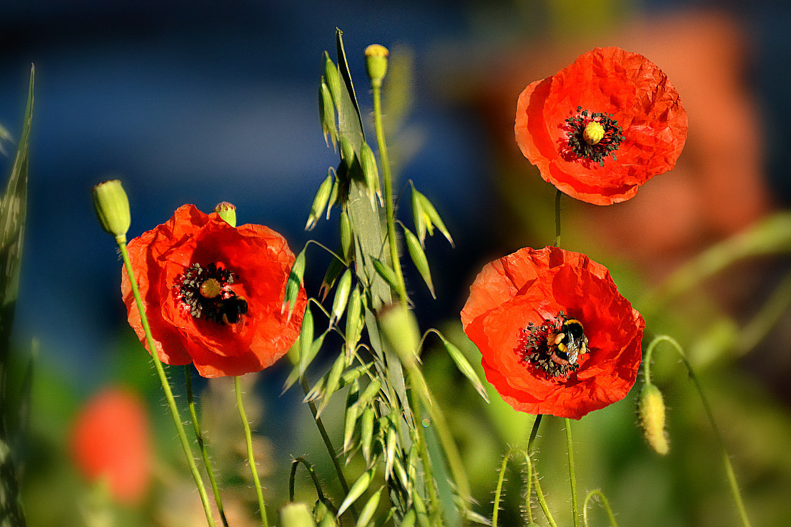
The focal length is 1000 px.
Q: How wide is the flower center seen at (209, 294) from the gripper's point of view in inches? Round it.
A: Approximately 1 inch.
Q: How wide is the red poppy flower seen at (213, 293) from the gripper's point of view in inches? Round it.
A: Approximately 2 inches.
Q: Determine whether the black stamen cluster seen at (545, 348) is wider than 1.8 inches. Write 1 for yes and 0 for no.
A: 0
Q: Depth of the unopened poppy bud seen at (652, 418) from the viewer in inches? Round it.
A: Approximately 12 inches.
